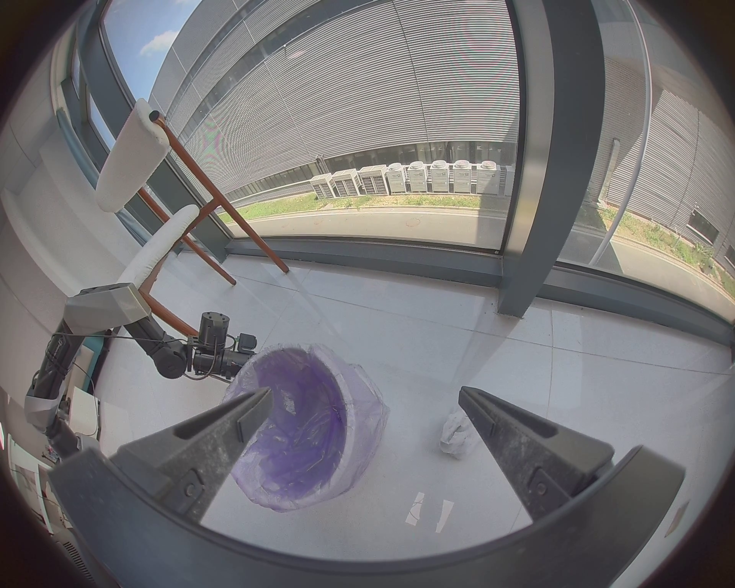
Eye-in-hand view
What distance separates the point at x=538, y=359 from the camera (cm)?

The point at x=538, y=359 sits about 34.5 cm away.

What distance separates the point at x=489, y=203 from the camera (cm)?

The point at x=489, y=203 sits about 38.8 cm away.

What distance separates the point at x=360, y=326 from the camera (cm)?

The point at x=360, y=326 sits about 54.0 cm away.

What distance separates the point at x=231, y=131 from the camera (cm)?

The point at x=231, y=131 sits about 45.1 cm away.

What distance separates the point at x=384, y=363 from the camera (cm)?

The point at x=384, y=363 sits about 46.2 cm away.

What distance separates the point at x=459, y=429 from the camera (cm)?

The point at x=459, y=429 sits about 26.0 cm away.

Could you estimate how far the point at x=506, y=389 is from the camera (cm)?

34.1 cm from the camera.

